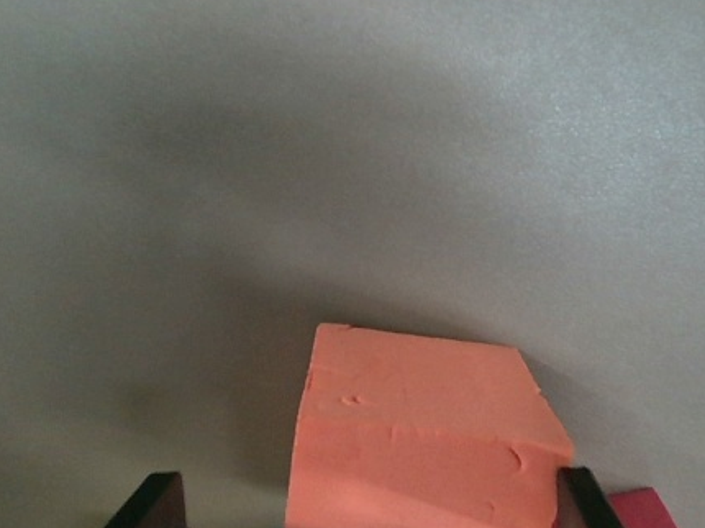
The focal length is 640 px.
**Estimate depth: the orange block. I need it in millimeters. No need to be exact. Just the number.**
139

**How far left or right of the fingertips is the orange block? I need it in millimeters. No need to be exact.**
14 right

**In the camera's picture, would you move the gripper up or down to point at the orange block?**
up

